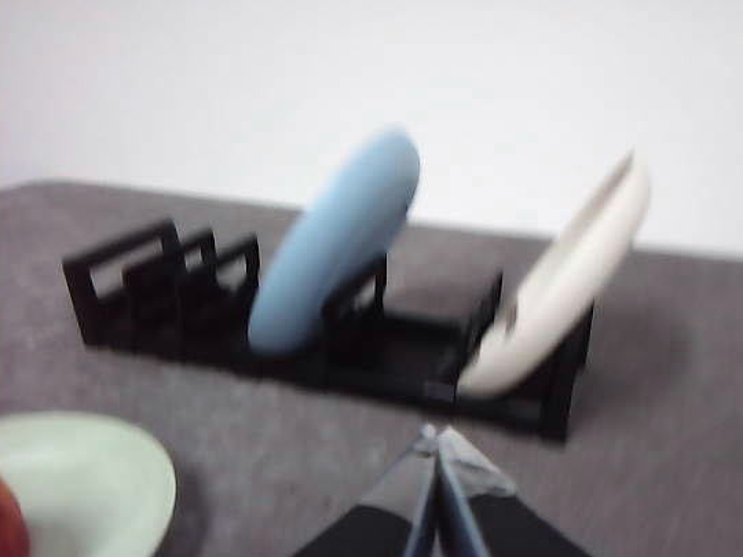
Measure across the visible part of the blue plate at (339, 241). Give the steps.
Real size ~ 16.9 cm
Edges: (250, 343), (416, 150)
Size in the image = sqrt((416 - 250)**2 + (343 - 150)**2) = 255 px
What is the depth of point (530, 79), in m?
0.71
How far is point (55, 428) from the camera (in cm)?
38.5
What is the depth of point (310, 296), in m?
0.40
